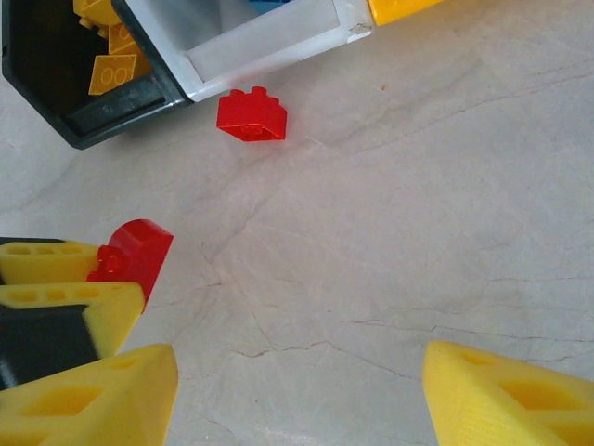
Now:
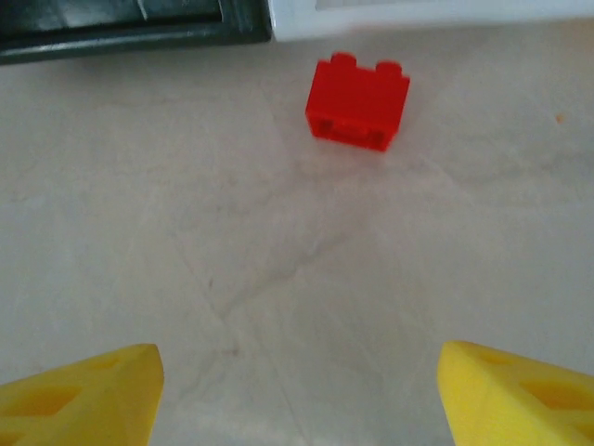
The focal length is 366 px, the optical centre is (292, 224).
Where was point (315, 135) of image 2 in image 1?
[244, 140]
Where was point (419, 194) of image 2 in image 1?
[307, 159]
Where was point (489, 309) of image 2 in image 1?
[361, 223]
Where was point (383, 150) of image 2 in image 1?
[282, 138]
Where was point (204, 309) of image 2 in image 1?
[201, 260]
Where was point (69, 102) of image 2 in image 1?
[128, 158]
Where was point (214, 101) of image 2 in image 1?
[194, 137]
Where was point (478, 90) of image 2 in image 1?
[331, 85]
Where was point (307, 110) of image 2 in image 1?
[217, 125]
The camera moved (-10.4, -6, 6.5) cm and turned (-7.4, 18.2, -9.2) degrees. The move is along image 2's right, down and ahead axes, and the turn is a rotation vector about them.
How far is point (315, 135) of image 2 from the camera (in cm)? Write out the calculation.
Match in image 1: (244, 140)
Lens distortion: small
With the camera's turn undone = (244, 140) rotated by (7.4, -18.2, 9.2) degrees = (132, 60)
Shift in x = 132 − 315 = -183 px
Pixels from centre = 132 − 292 = -160 px
Depth = (focal length × move right − pixels from centre × move ahead) / shift = (366 × (-10.4) − (-160) × 6.5) / (-183) = (-3806.4 − (-1040)) / (-183) = -2766.4 / (-183) = 15.1 cm
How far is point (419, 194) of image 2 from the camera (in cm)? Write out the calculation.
Match in image 1: (307, 159)
Lens distortion: small
With the camera's turn undone = (307, 159) rotated by (7.4, -18.2, 9.2) degrees = (202, 99)
Shift in x = 202 − 419 = -217 px
Pixels from centre = 202 − 292 = -90 px
Depth = (focal length × move right − pixels from centre × move ahead) / shift = (366 × (-10.4) − (-90) × 6.5) / (-217) = (-3806.4 − (-585)) / (-217) = -3221.4 / (-217) = 14.8 cm
